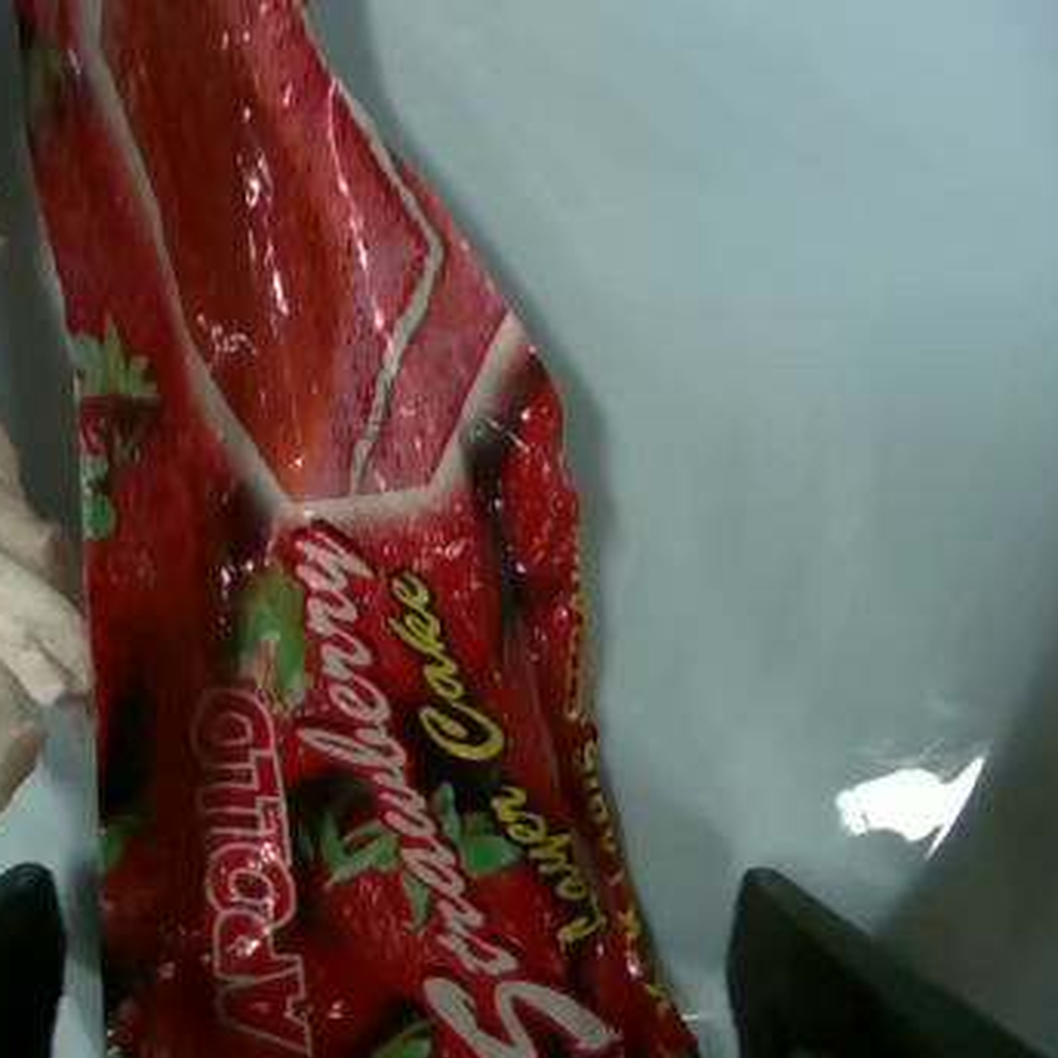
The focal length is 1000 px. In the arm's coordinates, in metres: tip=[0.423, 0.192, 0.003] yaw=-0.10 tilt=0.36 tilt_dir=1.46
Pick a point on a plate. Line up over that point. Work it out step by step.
Plate: pixel (933, 250)
Spot straight below the gripper: (391, 917)
Offset right in the image ≈ 0.048 m
Offset up in the image ≈ 0.062 m
Image right, in the arm's axes = (cos(yaw), sin(yaw)) = (cos(-0.10), sin(-0.10)) = (0.995, -0.100)
Image up, in the arm's axes = (-sin(yaw), cos(yaw)) = (0.100, 0.995)
Move = offset right × image right + offset up × image up = 0.048 × (0.995, -0.100) + 0.062 × (0.100, 0.995) = (0.054, 0.057) m
Target = tip + move = (0.423, 0.192) + (0.054, 0.057) = (0.477, 0.249) m
Length of the move = √(0.054² + 0.057²) = 0.079 m
Lined up to begin with (within 0.02 m)? 0.079 ≥ 0.02, so no
